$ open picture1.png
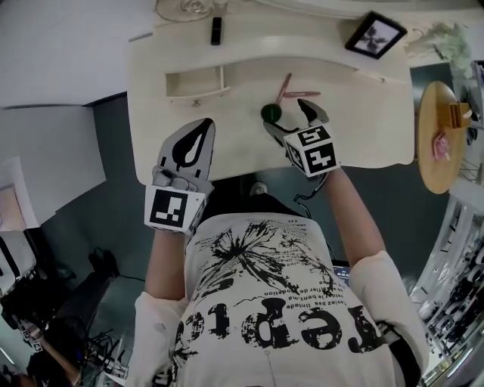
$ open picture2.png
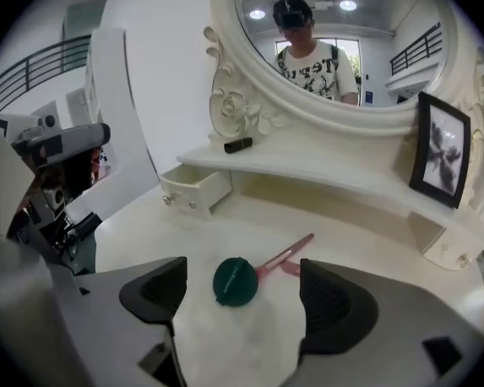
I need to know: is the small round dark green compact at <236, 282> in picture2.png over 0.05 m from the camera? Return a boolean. True
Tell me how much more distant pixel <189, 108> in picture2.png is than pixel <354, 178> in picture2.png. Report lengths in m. 0.305 m
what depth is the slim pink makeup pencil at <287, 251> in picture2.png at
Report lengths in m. 0.173 m
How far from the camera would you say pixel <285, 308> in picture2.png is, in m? 0.114 m
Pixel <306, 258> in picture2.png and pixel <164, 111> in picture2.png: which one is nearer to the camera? Pixel <306, 258> in picture2.png
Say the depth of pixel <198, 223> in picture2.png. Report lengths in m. 0.243 m
